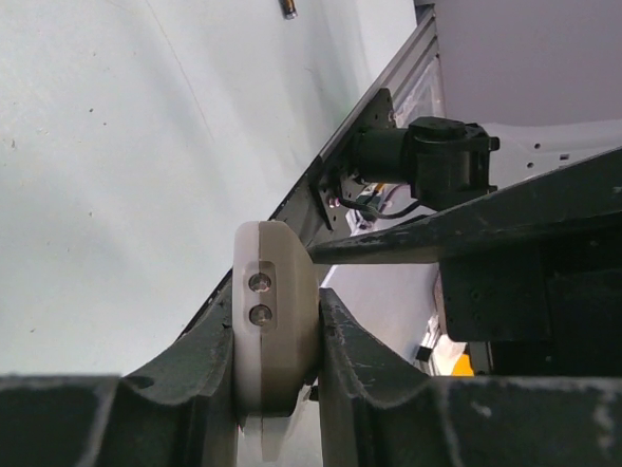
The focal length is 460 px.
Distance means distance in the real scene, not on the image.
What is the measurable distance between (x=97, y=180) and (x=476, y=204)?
0.22 m

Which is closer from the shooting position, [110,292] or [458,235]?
[458,235]

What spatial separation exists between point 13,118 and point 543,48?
2.228 ft

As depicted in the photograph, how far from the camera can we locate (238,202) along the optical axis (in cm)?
38.1

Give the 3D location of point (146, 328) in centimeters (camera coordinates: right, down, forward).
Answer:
(-11.7, 6.7, 31.5)

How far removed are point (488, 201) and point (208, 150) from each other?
0.23m

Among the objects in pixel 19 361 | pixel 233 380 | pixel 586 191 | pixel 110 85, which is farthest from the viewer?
pixel 110 85

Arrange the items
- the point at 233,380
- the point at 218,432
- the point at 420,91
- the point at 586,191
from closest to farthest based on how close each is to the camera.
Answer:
the point at 218,432 → the point at 233,380 → the point at 586,191 → the point at 420,91

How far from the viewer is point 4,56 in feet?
0.72

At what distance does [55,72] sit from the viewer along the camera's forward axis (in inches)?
9.46

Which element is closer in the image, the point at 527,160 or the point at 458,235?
the point at 458,235

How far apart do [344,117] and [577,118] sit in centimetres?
40.5

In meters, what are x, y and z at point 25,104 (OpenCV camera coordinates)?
(-0.149, -0.068, 0.230)

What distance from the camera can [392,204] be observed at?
61.3 cm

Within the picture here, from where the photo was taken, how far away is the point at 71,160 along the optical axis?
254 millimetres

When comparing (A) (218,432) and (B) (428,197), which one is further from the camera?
(B) (428,197)

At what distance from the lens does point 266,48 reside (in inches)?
15.20

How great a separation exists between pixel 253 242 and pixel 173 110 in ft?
0.77

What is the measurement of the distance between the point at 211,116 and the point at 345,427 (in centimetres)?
30.7

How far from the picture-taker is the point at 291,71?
0.42 metres

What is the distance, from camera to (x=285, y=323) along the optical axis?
104 mm

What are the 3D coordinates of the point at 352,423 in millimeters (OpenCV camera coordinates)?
(6, 28, 67)

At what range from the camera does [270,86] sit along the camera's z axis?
398 mm
